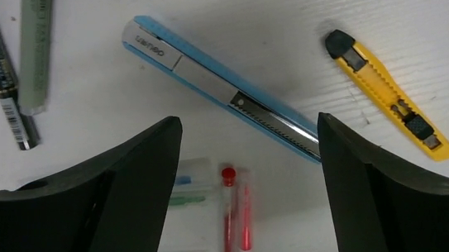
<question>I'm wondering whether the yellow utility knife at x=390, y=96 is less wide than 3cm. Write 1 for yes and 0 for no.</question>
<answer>1</answer>
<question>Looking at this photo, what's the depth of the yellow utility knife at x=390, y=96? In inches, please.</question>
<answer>6.6in</answer>
